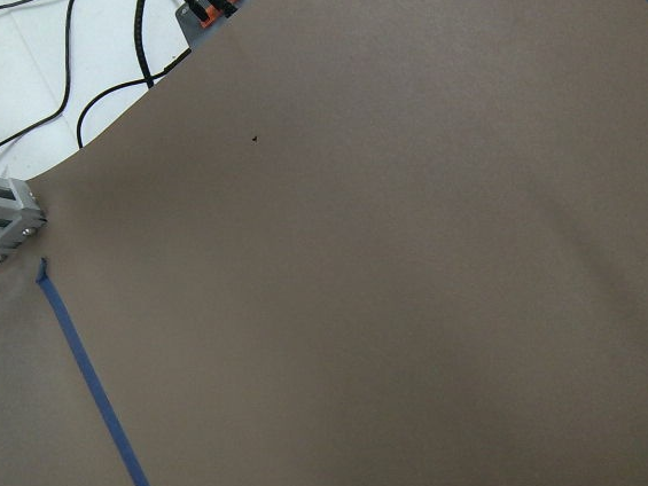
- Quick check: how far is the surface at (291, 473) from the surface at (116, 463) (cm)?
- Roughly 12.5 centimeters in a straight line.
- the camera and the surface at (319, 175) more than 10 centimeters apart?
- yes
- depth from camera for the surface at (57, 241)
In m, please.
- About 0.374 meters from the camera.
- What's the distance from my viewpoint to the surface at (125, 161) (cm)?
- It's about 36.4 centimeters away.
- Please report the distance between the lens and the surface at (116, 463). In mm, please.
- 345 millimeters, roughly.
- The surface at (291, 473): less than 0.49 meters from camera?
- yes
